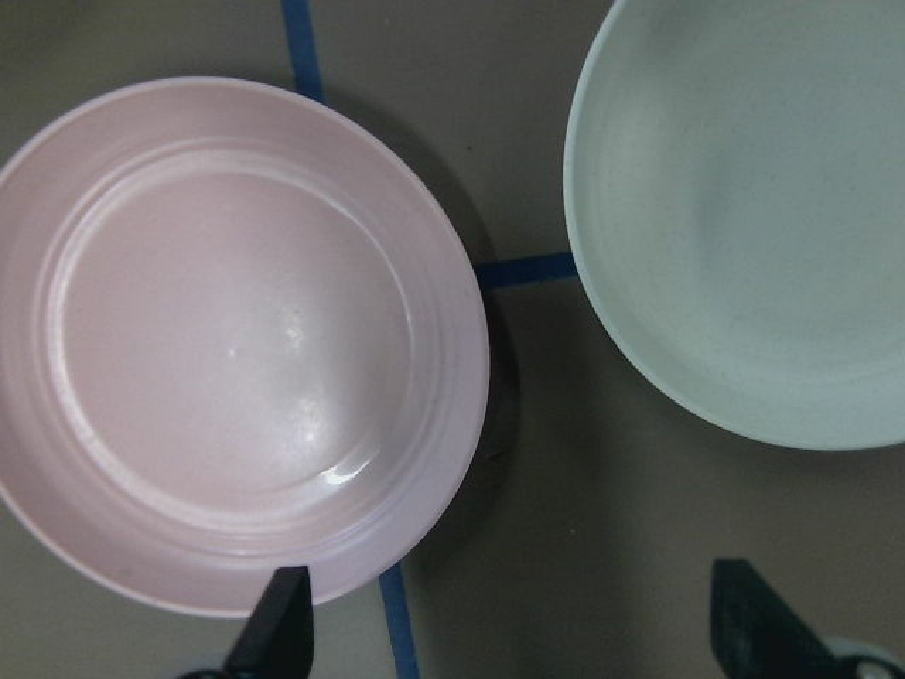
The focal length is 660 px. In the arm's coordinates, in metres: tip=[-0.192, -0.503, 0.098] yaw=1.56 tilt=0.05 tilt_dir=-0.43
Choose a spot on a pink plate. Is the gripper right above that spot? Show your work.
Pink plate: pixel (243, 328)
Where the gripper would land: (493, 439)
Gap right in the image ~ -0.099 m
Gap up in the image ~ 0.048 m
Image right, in the arm's axes = (cos(yaw), sin(yaw)) = (cos(1.56), sin(1.56)) = (0.011, 1.000)
Image up, in the arm's axes = (-sin(yaw), cos(yaw)) = (-1.000, 0.011)
Move = gap right * image right + gap up * image up = -0.099 * (0.011, 1.000) + 0.048 * (-1.000, 0.011) = (-0.049, -0.098) m
New position = tip + move = (-0.192, -0.503) + (-0.049, -0.098) = (-0.241, -0.601) m
Length of the move = sqrt((-0.049)**2 + (-0.098)**2) = 0.110 m
Lined up (within 0.02 m)? 0.110 >= 0.02, so no
